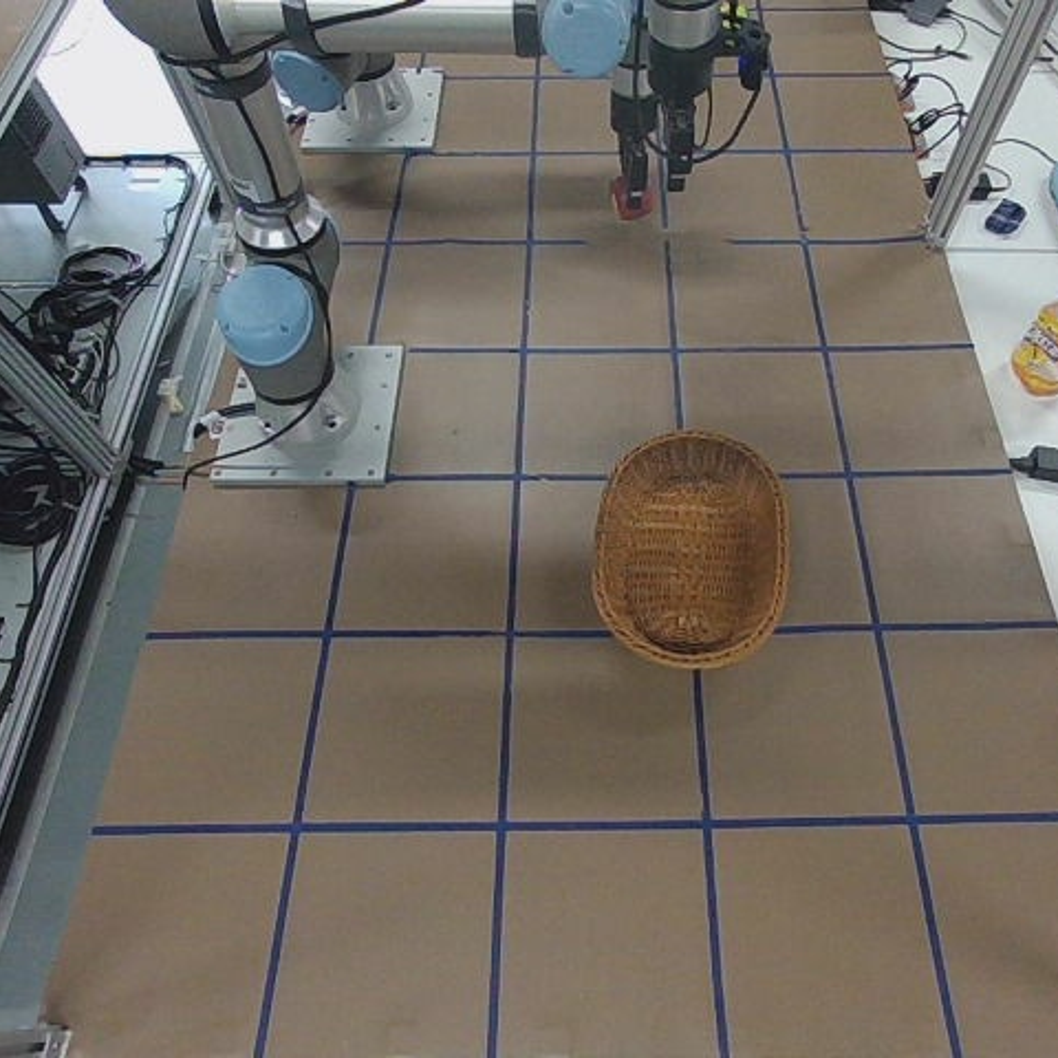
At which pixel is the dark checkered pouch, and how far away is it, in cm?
(1006, 217), 152.1 cm
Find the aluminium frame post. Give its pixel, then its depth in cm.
(1010, 54), 111.7 cm
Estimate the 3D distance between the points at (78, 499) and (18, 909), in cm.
88.2
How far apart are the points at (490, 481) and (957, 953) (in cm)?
81.1
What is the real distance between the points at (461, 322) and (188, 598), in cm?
59.1
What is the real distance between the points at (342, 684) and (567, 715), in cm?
28.9
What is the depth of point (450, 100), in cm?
162.6
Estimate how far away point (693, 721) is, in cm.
100.5
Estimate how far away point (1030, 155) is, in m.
1.647
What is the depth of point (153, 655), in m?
1.053
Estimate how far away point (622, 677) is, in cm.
103.4
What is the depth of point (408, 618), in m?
1.076
